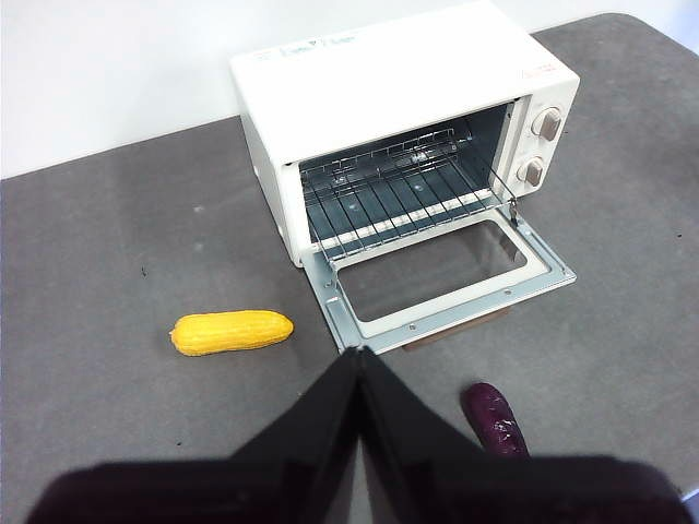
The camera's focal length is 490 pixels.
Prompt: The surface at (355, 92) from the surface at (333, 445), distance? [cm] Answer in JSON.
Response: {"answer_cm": 50.7}

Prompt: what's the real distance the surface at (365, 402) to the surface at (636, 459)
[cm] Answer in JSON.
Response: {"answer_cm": 51.3}

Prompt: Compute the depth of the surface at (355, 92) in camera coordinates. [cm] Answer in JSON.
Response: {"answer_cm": 54.4}

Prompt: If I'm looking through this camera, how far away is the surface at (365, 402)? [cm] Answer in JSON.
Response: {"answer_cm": 10.6}

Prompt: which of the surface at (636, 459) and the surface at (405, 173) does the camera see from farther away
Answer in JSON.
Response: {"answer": "surface at (405, 173)"}

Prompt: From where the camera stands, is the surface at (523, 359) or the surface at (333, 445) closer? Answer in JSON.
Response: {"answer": "surface at (333, 445)"}

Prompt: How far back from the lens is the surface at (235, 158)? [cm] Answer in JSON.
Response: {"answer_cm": 79.9}

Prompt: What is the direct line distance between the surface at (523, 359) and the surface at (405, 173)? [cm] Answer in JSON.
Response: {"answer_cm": 30.8}

